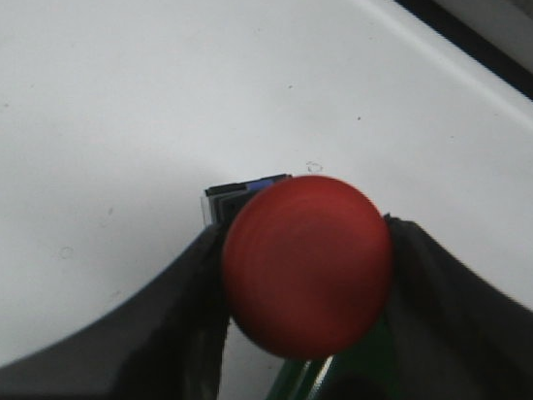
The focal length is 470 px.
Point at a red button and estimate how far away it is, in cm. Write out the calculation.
Position in the image: (307, 258)
Edge pixels: (307, 177), (307, 358)
Apparent span = 358 - 177 = 181 px
True span: about 3.9 cm
Depth = focal length * true span / apparent span = 470 * 3.9 / 181 = 10.1 cm
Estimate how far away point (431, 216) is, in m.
0.277
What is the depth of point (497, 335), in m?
0.070
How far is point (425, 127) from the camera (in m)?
0.286
